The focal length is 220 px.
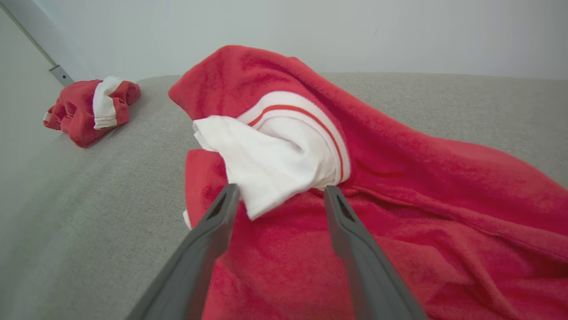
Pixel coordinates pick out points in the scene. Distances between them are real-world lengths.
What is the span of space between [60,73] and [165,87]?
0.836 m

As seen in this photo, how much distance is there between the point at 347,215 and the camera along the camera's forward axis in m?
0.092

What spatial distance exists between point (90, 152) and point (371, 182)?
1.259ft

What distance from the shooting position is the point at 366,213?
145 millimetres

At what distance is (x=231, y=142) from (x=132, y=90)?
35.2cm

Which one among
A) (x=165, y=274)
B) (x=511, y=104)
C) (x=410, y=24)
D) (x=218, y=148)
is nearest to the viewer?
(x=165, y=274)

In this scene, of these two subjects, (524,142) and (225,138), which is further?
(524,142)

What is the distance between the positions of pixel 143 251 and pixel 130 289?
0.029 m

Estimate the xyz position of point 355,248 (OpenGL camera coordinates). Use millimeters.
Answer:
(25, -25, -76)

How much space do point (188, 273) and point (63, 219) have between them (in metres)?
0.285

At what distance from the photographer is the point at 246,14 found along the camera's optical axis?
0.507 metres

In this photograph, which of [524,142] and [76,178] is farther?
[76,178]

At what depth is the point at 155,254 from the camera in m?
0.180

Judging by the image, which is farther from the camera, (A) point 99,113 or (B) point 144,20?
(B) point 144,20

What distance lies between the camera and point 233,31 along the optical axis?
0.551m

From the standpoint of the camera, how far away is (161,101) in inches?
14.56

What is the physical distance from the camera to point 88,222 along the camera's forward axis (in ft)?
0.738

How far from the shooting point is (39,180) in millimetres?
318

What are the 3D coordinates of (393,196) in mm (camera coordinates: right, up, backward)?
(73, -13, -145)

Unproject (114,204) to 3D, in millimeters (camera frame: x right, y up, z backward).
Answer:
(-181, -29, -229)

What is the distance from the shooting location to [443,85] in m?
0.237

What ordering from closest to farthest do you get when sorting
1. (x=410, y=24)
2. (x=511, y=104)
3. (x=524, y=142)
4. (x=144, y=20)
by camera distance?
(x=524, y=142), (x=511, y=104), (x=410, y=24), (x=144, y=20)

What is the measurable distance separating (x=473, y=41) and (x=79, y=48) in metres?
1.288
